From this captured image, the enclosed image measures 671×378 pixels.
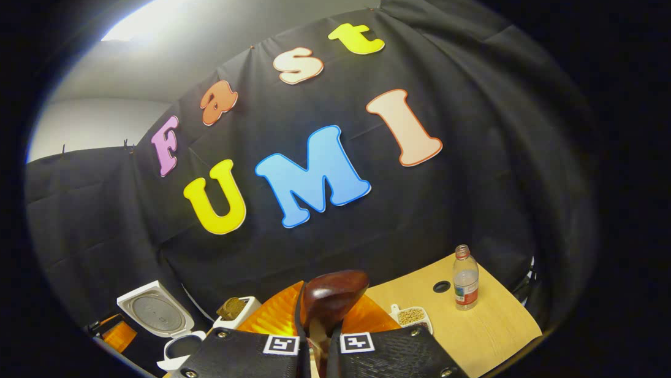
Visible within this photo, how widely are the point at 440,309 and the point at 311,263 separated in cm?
48.6

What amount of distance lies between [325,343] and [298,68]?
895 mm

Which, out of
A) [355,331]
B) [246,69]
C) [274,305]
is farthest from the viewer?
[246,69]

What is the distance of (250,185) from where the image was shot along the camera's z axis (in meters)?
0.691

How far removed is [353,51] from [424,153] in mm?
553

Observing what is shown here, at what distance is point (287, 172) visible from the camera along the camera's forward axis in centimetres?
67.4

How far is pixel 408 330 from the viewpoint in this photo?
6.2 centimetres

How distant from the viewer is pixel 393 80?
61.2cm

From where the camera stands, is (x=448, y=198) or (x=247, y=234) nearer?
(x=448, y=198)

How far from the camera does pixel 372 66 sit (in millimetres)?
620

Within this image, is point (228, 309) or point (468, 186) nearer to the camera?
point (228, 309)

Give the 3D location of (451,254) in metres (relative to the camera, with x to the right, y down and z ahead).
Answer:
(0.422, 0.255, 0.573)

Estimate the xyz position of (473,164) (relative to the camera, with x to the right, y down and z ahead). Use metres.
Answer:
(0.493, -0.103, 0.567)

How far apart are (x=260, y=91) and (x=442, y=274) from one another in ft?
3.329

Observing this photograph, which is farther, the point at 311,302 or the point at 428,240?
the point at 428,240

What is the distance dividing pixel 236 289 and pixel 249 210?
456 millimetres

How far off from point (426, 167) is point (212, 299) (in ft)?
3.861

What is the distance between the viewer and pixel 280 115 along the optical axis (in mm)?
670

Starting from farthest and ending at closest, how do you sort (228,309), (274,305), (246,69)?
1. (246,69)
2. (228,309)
3. (274,305)

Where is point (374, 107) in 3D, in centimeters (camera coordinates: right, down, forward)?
(14.1, -32.4, 62.6)

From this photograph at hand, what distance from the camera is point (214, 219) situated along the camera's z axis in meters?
0.713

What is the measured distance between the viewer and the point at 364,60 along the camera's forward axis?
2.044 feet

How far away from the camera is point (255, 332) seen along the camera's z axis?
0.058 metres
